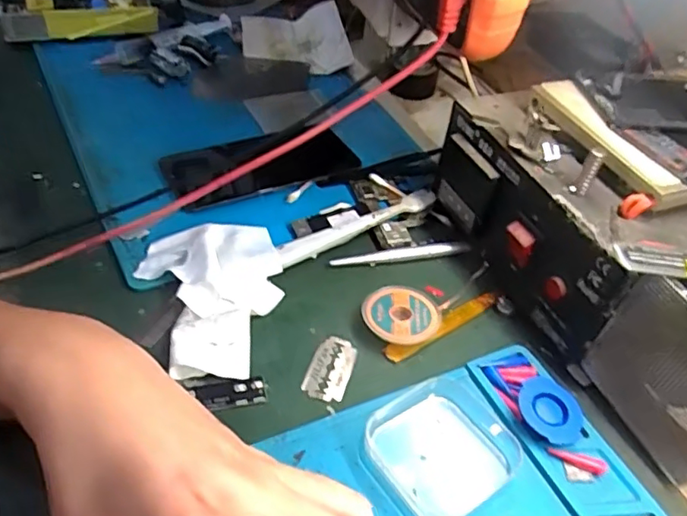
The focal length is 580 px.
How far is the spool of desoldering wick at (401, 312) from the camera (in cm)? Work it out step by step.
Edge pixels: (361, 315), (441, 315)
Actual span ~ 4.7 cm
Span in the image = 441 - 361 = 80 px
Depth = focal length * actual span / span in the image = 580 * 4.7 / 80 = 34.1 cm
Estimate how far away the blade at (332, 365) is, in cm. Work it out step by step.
Edge pixels: (341, 338), (318, 400)
Actual span ~ 3.6 cm
Span in the image = sqrt((341 - 318)**2 + (400 - 338)**2) = 66 px
Depth = focal length * actual span / span in the image = 580 * 3.6 / 66 = 31.6 cm
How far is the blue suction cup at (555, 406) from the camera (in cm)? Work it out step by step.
Edge pixels: (523, 383), (579, 439)
Actual span ~ 4.1 cm
Span in the image = sqrt((579 - 523)**2 + (439 - 383)**2) = 79 px
Depth = focal length * actual span / span in the image = 580 * 4.1 / 79 = 30.1 cm
